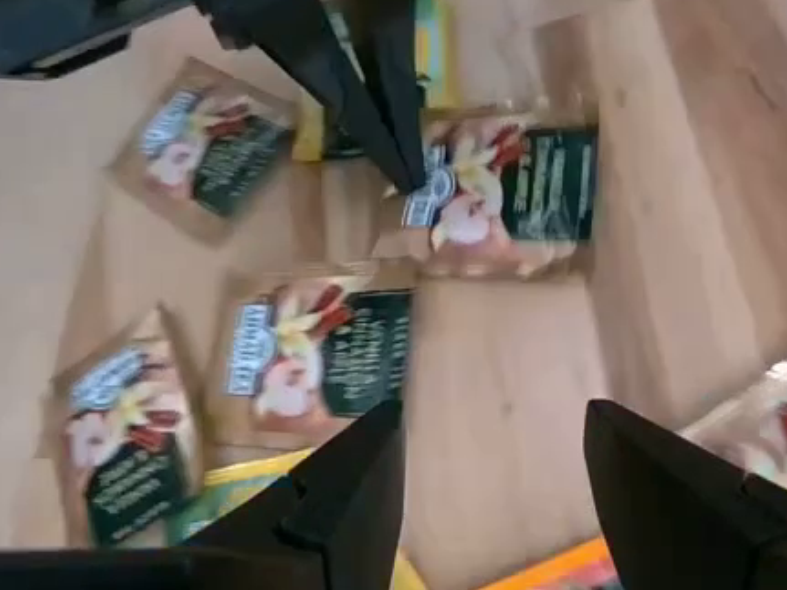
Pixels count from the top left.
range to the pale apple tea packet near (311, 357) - 201 mm
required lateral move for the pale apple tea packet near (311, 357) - left
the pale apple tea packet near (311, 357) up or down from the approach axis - down
